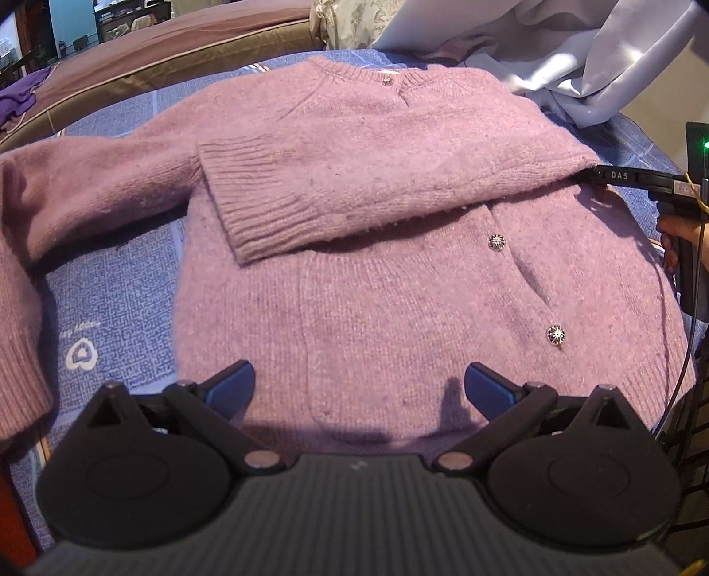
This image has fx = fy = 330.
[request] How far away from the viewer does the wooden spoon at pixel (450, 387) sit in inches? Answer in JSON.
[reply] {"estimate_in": null}
[request] Which one is more distant from the lens: point (399, 231) or point (465, 300)? Answer in JSON.
[reply] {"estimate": "point (399, 231)"}
[request] At which pixel can you see the brown mattress, and how far away, in inches? Answer in JSON.
[reply] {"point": [177, 49], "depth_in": 22.1}
[request] Not the pixel distance, the real one: how far is the small pink knit cardigan at pixel (399, 275) from point (275, 59) in inches? Answer in JSON.
[reply] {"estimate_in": 16.0}
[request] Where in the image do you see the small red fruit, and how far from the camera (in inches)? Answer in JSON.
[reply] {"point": null, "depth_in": null}
